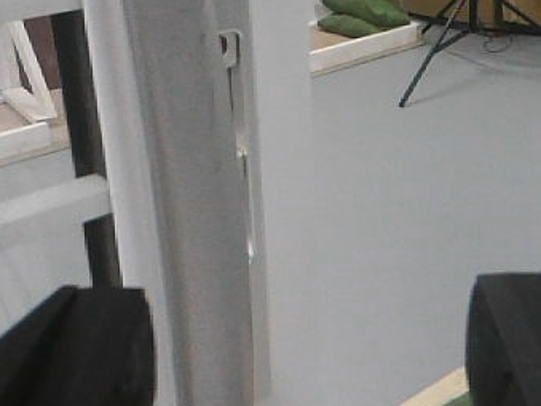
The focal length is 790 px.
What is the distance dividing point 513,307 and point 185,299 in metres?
0.16

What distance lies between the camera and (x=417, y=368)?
1.53 m

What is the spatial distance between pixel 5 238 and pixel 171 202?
0.06m

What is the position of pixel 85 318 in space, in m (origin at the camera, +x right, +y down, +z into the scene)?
(-0.024, 0.015, 0.107)

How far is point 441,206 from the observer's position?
2.04m

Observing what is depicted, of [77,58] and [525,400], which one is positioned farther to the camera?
[77,58]

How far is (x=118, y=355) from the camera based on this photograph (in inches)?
3.94

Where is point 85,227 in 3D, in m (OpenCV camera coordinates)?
(-0.062, 0.008, 0.272)

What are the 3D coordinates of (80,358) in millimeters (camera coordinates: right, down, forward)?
(-23, 19, 100)

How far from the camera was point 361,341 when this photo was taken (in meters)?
1.62

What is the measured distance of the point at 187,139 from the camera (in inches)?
8.67

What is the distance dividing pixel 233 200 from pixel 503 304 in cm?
16.7

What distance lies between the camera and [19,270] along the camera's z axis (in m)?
0.27

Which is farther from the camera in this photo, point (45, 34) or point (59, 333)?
point (45, 34)

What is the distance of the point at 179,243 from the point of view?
23.1cm

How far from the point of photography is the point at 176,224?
0.23 m

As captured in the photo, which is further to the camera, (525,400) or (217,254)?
(217,254)

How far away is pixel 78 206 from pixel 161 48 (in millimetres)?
84

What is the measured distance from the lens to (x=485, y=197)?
2.06m

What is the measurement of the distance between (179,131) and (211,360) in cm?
10.0
